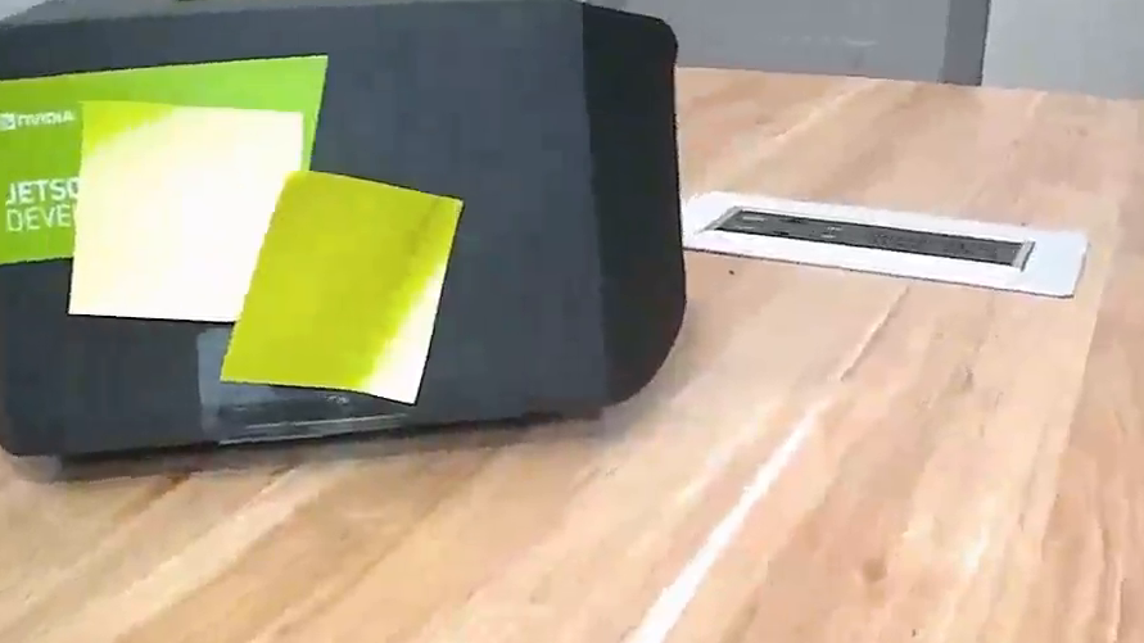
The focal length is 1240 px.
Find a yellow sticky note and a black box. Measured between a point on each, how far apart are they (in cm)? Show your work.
Yellow sticky note: at (351, 270), depth ≈ 44.0 cm
Black box: at (476, 85), depth ≈ 44.0 cm
Offset in the image plane ≈ 8.0 cm
Depth offset = 44.0 - 44.0 = 0.0 cm
Total distance = √(offset in the image plane² + depth offset²) = √(8.0² + 0.0²) = 8.0 cm
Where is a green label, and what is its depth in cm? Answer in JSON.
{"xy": [19, 128], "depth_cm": 41.3}
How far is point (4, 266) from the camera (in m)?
0.420
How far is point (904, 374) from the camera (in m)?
0.553
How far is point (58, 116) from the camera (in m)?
0.415
